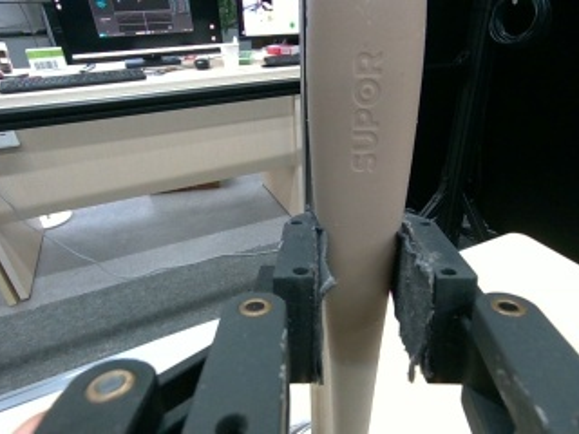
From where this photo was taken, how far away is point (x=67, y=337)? about 1.22 m
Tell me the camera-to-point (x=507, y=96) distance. about 1.24 m
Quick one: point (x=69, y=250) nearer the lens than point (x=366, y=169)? no
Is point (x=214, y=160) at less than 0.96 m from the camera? no
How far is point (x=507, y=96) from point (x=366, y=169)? about 1.41 m
